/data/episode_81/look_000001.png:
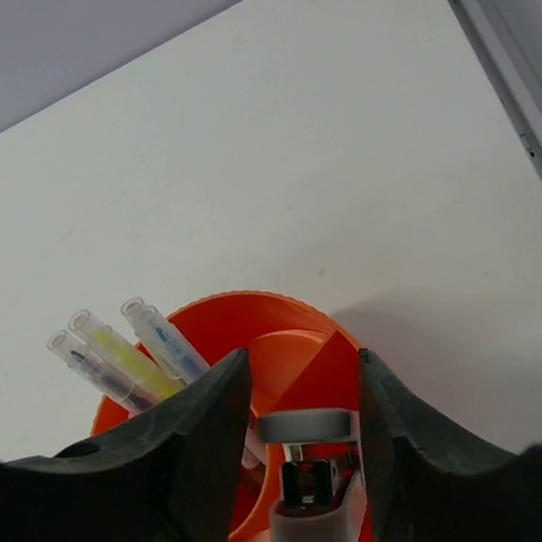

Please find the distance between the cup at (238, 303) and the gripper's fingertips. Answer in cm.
9.6
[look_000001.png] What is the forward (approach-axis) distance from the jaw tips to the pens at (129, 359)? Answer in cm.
1.0
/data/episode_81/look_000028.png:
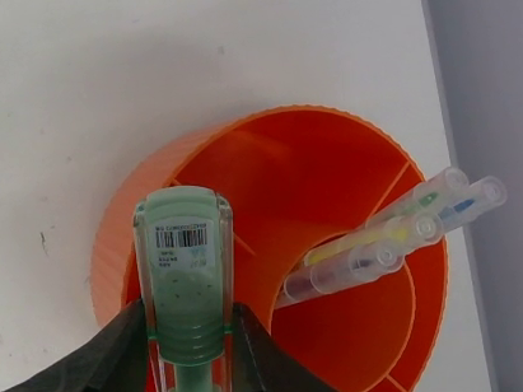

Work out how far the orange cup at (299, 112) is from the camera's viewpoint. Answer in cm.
18.9
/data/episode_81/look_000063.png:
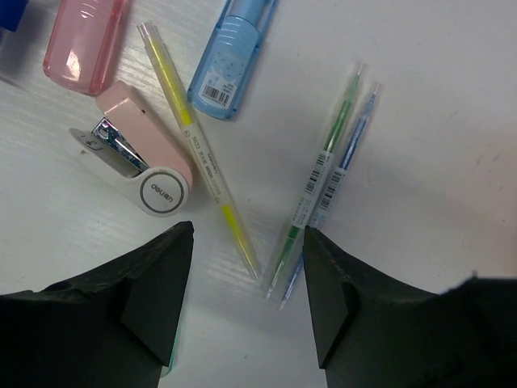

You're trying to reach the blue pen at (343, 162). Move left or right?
right
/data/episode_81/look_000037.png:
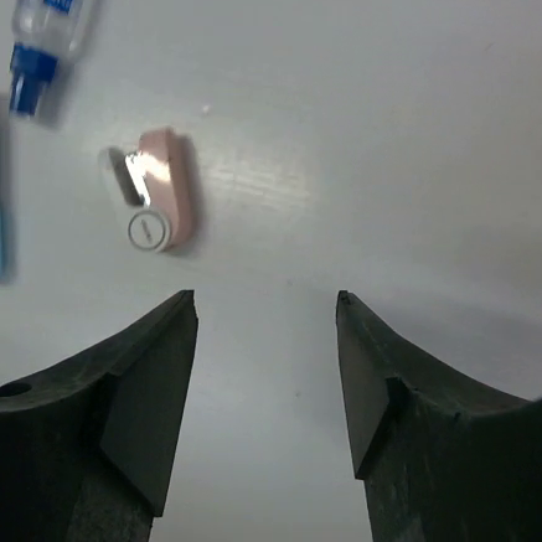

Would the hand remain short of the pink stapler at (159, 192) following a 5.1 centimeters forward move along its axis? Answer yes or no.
yes
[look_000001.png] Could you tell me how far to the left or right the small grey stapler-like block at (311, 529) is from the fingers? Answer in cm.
0.3 right
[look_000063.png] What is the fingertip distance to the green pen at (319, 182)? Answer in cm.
6.7
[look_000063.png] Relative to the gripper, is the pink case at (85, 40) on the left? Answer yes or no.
yes
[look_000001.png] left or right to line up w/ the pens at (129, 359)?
left
